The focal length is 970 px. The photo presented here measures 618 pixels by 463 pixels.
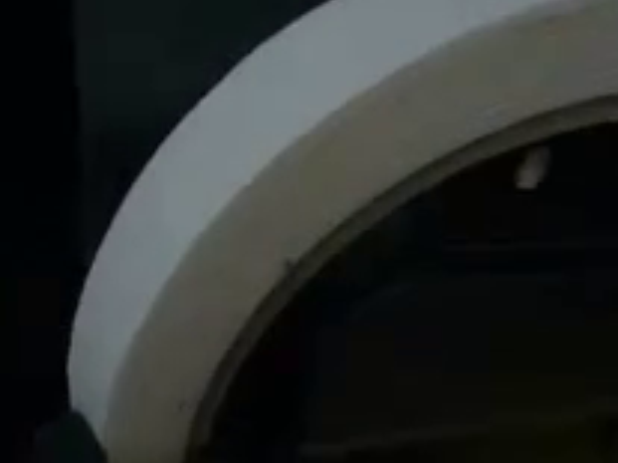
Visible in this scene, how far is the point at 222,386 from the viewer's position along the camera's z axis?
0.309 ft

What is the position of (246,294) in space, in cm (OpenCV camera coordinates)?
(-0.6, 0.6, 9.1)

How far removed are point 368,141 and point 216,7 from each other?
85 mm

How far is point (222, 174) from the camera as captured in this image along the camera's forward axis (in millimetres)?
88

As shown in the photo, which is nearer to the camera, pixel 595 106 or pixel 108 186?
pixel 595 106

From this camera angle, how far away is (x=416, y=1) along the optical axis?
9.1 centimetres

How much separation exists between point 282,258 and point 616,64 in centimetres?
3.3

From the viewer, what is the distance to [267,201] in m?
0.087

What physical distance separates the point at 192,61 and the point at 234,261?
0.262 ft

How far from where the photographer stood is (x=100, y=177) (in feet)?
0.507

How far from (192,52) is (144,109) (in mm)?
13

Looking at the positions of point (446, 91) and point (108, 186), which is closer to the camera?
point (446, 91)

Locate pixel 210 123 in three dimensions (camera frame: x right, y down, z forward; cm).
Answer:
(-1.0, -1.0, 9.4)

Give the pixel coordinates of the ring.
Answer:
(138,371)

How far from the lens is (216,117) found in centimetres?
9.3

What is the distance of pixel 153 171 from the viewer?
0.096 meters

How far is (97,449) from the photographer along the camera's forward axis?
91 mm
